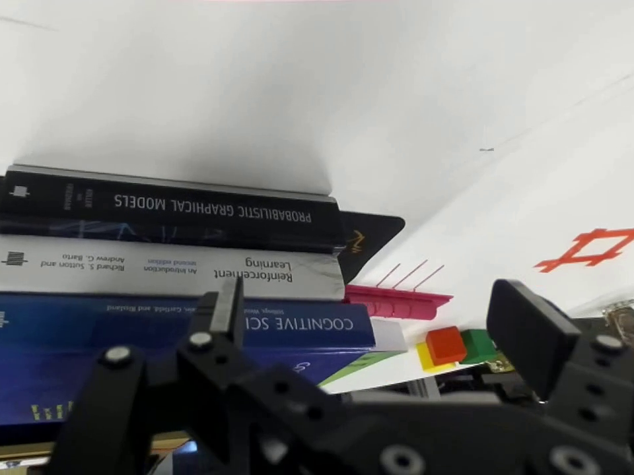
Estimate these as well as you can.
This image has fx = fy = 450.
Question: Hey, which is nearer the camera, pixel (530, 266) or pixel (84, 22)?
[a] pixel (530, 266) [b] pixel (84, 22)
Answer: b

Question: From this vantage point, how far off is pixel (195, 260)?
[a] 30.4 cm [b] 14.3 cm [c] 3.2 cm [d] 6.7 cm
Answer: a

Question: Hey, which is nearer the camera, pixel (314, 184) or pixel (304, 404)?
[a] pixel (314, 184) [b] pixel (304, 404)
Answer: b

